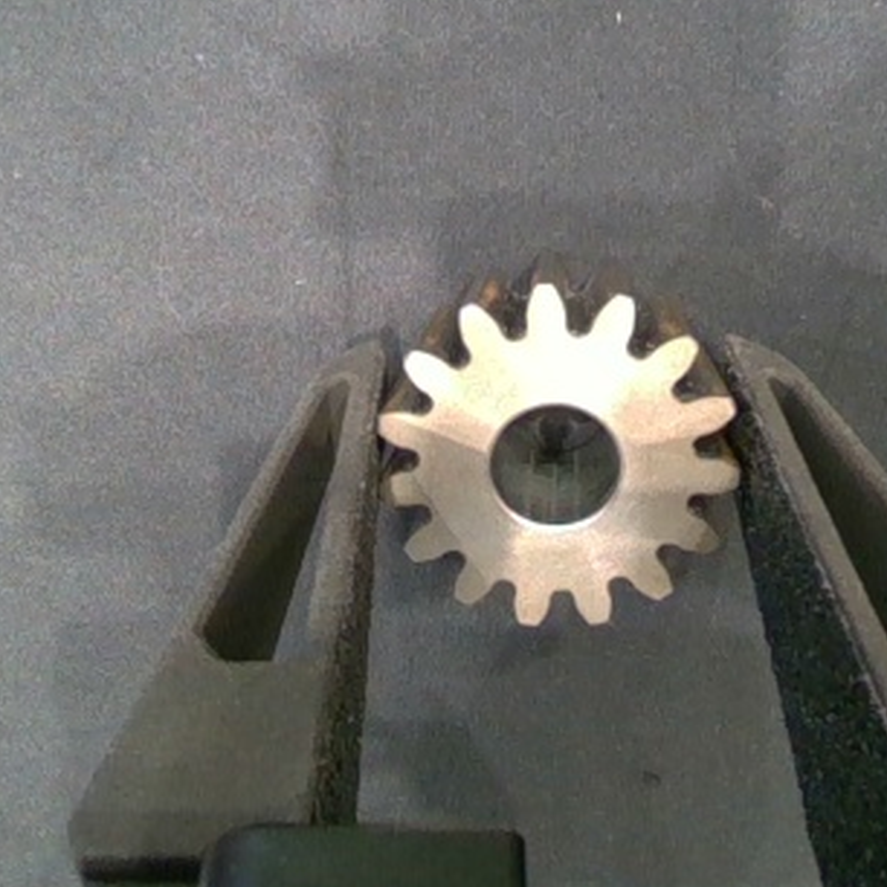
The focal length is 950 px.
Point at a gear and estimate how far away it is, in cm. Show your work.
Position in the image: (569, 468)
Edge pixels: (552, 282), (565, 588)
Apparent size = √((565 − 552)² + (588 − 282)²) = 306 px
True size ≈ 3.7 cm
Distance from the camera = focal length × true size / apparent size = 950 × 3.7 / 306 = 11.5 cm
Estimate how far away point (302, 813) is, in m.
0.064
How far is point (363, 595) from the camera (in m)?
0.088
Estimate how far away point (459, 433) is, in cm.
11.0
